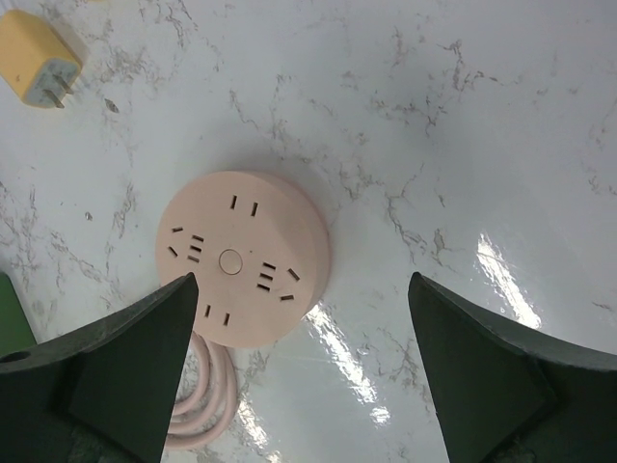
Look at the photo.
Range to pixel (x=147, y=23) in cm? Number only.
24
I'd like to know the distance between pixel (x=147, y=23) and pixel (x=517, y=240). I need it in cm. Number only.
25
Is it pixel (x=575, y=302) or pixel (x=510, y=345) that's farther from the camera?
pixel (x=575, y=302)
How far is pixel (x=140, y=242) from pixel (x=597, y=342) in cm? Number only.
28
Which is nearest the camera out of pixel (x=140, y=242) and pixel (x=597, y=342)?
pixel (x=597, y=342)
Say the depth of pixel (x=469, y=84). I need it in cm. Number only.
19
